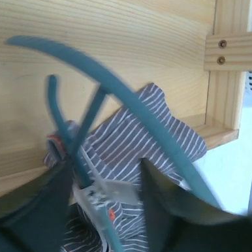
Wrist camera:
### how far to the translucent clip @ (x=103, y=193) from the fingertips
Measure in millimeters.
18

